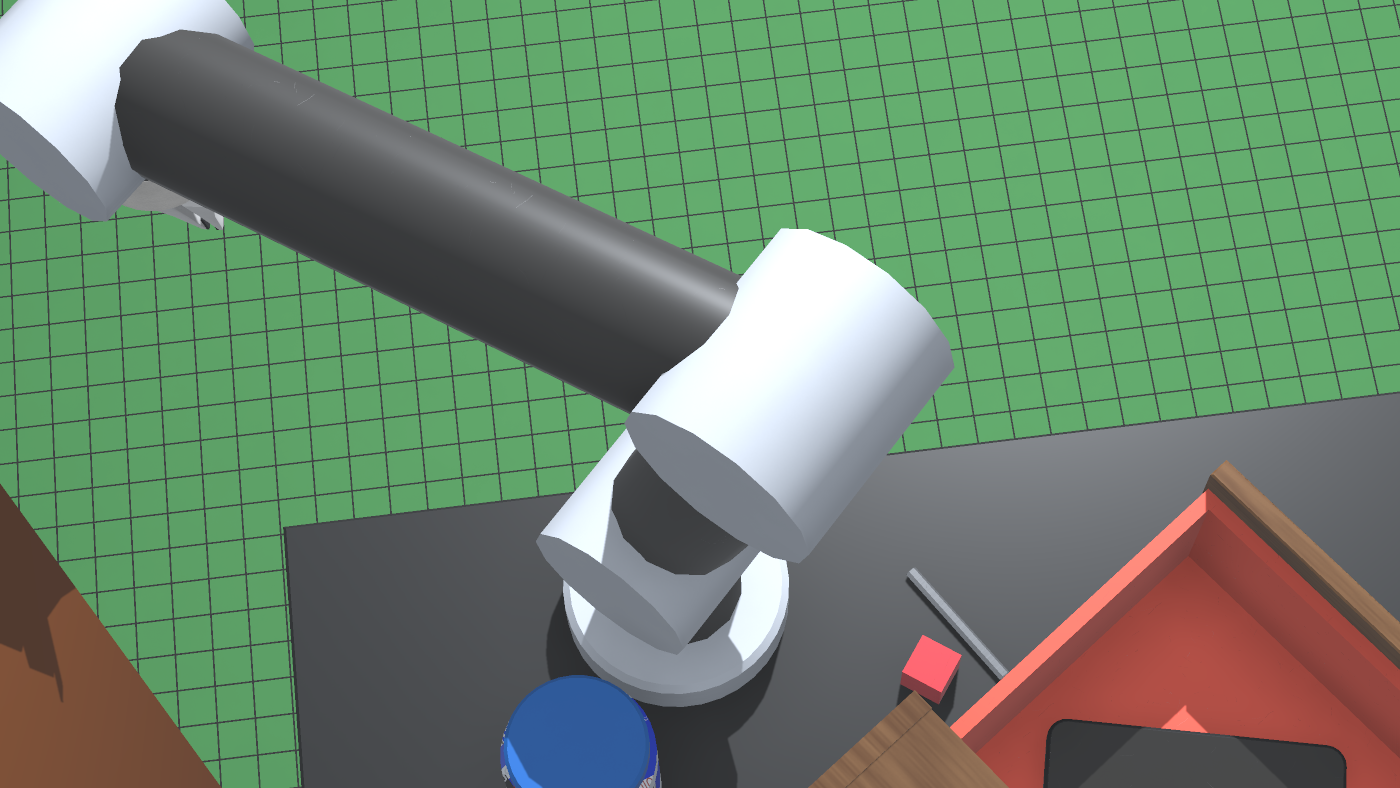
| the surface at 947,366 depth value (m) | 1.21 |
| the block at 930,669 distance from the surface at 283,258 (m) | 1.18 |
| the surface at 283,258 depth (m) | 2.61 |
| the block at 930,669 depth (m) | 1.59 |
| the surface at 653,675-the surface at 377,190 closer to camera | surface at 377,190 |
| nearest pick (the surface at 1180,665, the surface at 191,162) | surface at 191,162 |
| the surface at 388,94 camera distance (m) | 2.67 |
